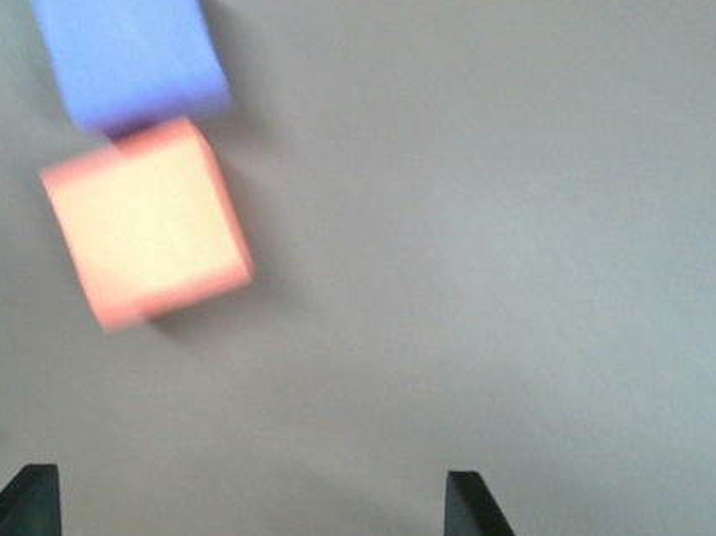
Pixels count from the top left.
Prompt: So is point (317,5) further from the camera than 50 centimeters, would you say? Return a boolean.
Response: False

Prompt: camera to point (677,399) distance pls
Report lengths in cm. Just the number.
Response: 34.6

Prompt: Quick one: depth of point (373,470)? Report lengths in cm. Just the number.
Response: 32.8

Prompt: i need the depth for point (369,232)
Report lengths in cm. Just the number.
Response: 31.7

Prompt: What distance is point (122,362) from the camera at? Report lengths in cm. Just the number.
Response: 30.6

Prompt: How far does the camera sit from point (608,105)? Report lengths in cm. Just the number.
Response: 32.6

